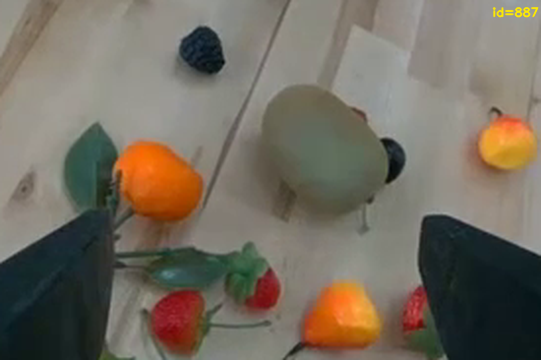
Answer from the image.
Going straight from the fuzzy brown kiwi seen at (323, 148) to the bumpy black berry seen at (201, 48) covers 9 centimeters.
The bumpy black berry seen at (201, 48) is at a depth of 36 centimeters.
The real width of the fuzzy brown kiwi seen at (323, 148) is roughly 7 centimeters.
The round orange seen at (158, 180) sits 29 centimeters from the camera.
